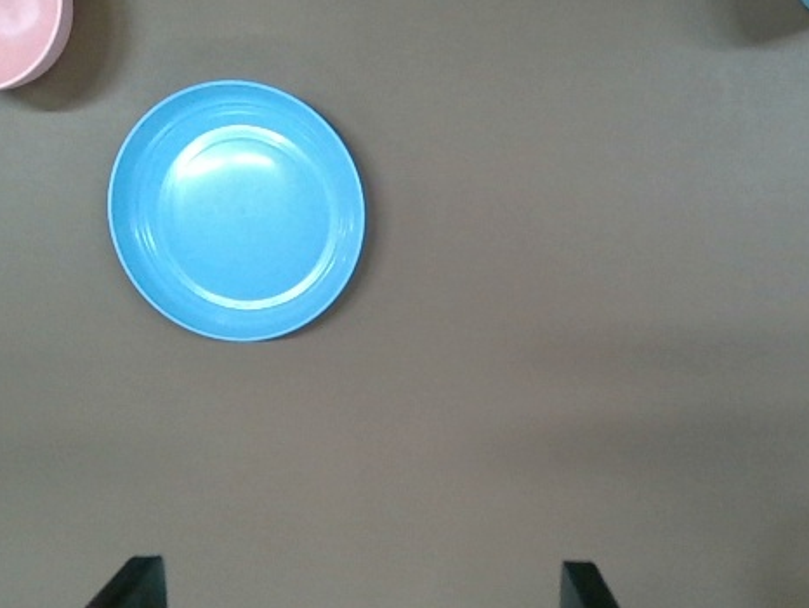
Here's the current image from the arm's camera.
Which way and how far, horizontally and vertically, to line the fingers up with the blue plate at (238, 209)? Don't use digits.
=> Twelve centimetres left / eleven centimetres up.
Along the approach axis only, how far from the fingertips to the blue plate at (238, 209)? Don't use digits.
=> Thirty-nine centimetres.
